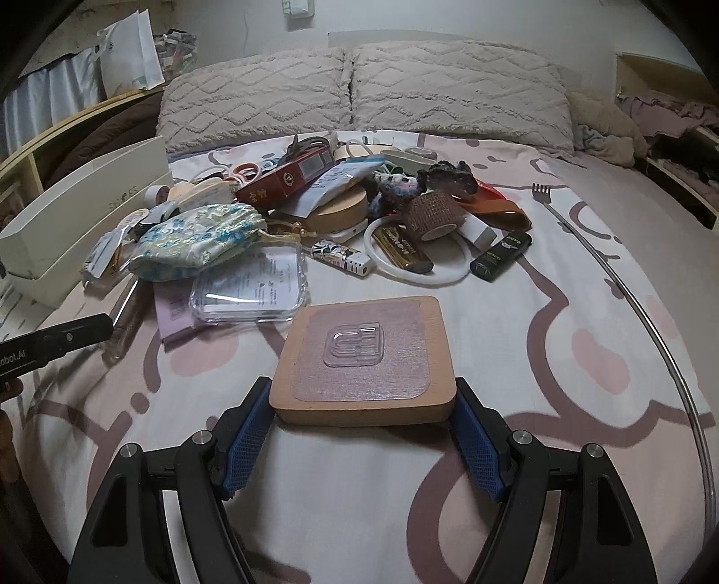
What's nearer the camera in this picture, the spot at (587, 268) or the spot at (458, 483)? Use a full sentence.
Of the spot at (587, 268) and the spot at (458, 483), the camera is closer to the spot at (458, 483).
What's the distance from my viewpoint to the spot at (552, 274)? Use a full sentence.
The range from the camera to the spot at (552, 274) is 0.169 meters.
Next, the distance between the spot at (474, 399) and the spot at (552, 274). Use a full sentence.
The real-world distance between the spot at (474, 399) and the spot at (552, 274) is approximately 0.138 meters.
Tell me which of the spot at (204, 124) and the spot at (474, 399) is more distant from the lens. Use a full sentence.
Looking at the spot at (204, 124) and the spot at (474, 399), the one further back is the spot at (204, 124).
